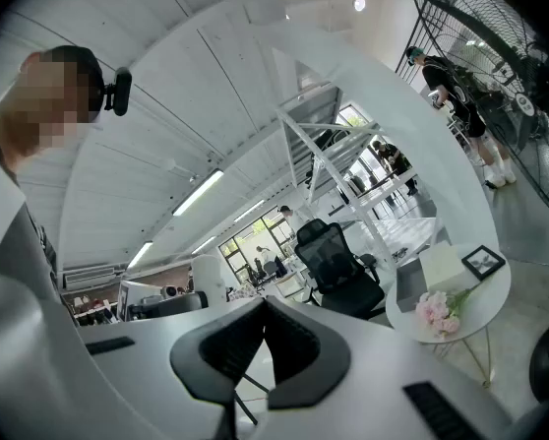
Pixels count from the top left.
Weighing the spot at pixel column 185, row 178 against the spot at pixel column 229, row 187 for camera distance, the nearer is the spot at pixel column 185, row 178.
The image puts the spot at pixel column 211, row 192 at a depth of 3.19m.
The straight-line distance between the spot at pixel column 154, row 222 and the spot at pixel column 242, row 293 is 2.54m.
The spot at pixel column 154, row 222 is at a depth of 2.74m.
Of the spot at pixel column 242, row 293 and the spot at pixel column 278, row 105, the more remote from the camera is the spot at pixel column 242, row 293.
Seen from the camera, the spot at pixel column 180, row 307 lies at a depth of 0.13m.
